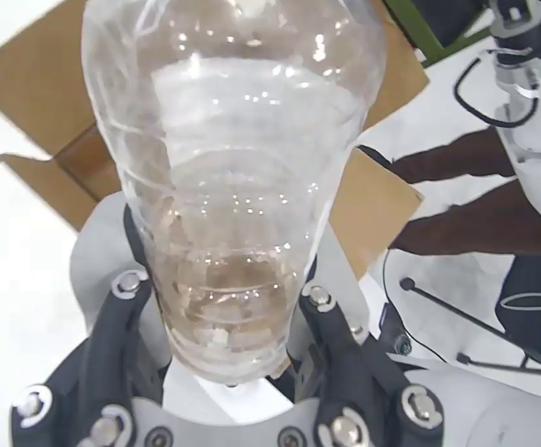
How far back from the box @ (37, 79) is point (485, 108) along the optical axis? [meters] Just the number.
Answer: 1.500
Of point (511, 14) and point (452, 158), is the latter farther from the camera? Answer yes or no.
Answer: Yes.
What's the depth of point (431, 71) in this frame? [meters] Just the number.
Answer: 1.621
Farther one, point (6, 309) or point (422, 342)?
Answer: point (422, 342)
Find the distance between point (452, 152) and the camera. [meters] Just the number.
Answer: 1.059
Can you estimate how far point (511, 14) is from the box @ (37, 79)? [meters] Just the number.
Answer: 0.483
